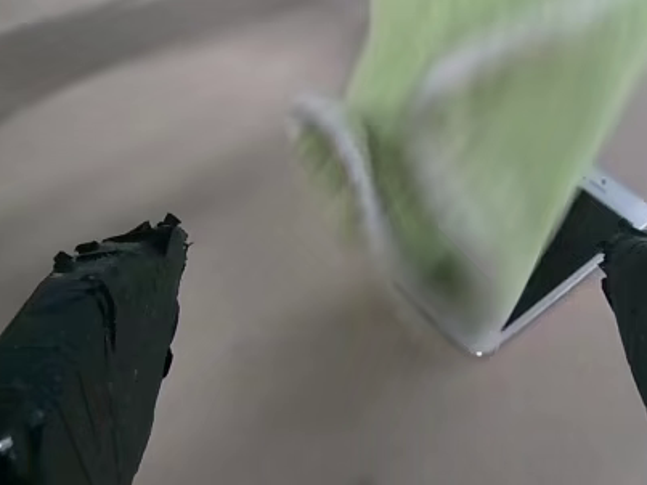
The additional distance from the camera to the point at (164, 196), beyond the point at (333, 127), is 7 centimetres.
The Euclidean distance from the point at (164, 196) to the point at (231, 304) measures 7 centimetres.
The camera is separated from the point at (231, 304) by 25 centimetres.
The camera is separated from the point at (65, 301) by 7 centimetres.
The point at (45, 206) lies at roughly 28 centimetres from the camera.
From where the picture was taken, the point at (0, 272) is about 26 centimetres away.
